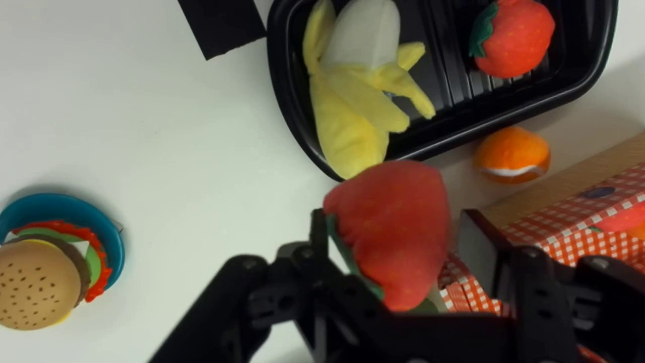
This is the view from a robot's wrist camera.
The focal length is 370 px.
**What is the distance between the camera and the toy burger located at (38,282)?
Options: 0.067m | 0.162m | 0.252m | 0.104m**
0.252m

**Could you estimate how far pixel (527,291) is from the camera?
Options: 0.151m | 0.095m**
0.095m

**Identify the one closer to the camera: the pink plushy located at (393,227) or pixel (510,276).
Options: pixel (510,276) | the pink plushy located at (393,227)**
pixel (510,276)

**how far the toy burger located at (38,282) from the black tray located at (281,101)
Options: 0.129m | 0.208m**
0.208m

